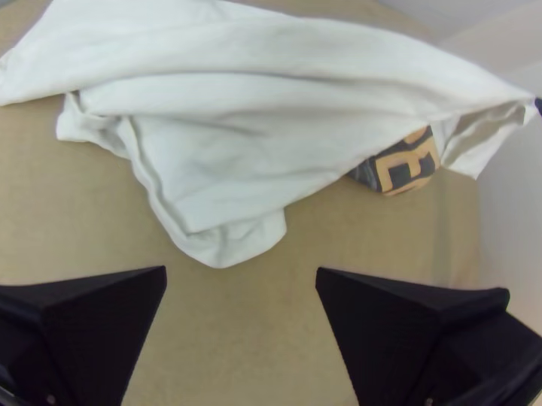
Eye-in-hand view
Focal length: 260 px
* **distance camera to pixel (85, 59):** 0.16 meters
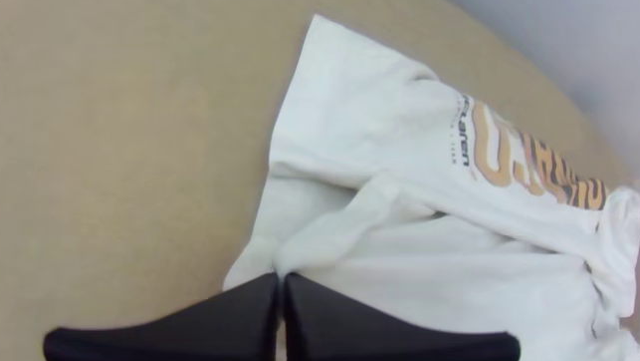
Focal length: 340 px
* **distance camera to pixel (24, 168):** 0.16 meters
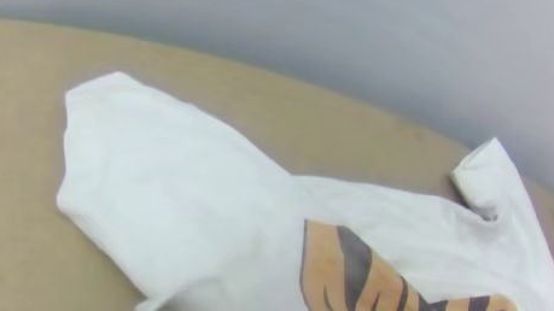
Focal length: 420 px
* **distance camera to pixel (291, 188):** 0.28 meters
